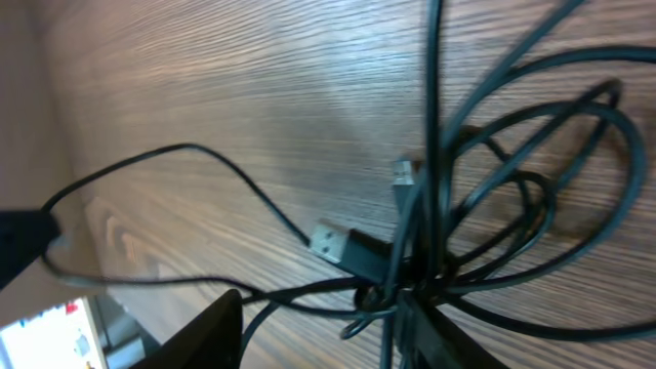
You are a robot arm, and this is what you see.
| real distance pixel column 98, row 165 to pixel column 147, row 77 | 10.7 in |
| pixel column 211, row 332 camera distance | 2.7 in |
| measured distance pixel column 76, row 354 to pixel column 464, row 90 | 91.4 in |
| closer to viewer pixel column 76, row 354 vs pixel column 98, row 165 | pixel column 98, row 165 |
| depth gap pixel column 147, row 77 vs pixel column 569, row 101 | 8.6 in |
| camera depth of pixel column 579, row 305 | 5.4 in |
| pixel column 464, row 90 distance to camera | 5.7 in |
